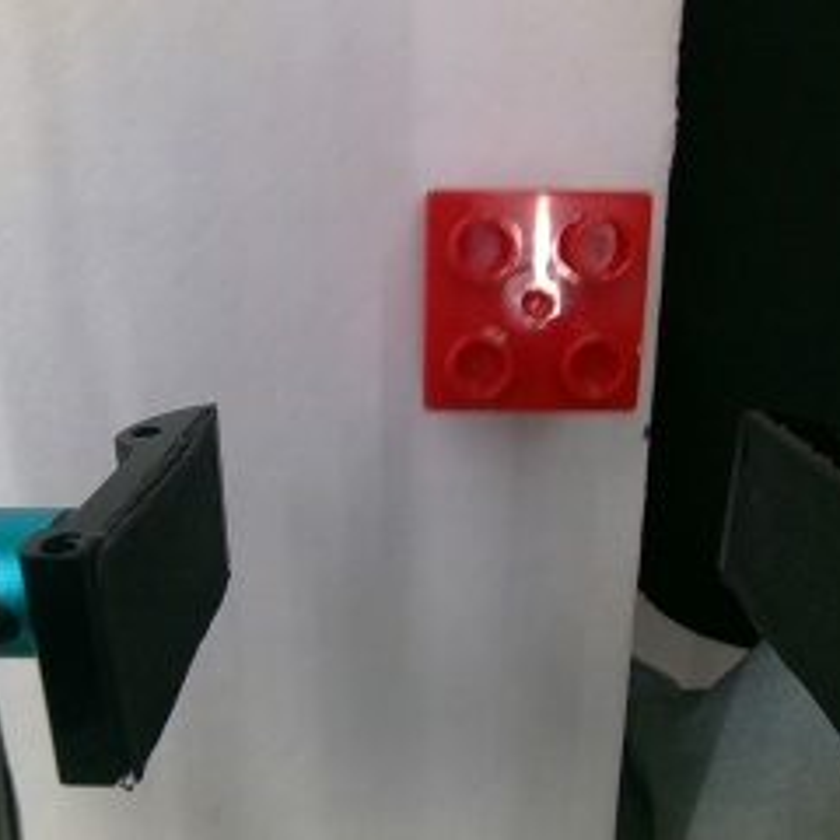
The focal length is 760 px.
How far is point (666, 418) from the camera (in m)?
0.25
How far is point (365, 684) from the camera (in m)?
0.17
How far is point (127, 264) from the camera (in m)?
0.15
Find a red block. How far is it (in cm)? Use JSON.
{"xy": [540, 253], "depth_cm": 10.0}
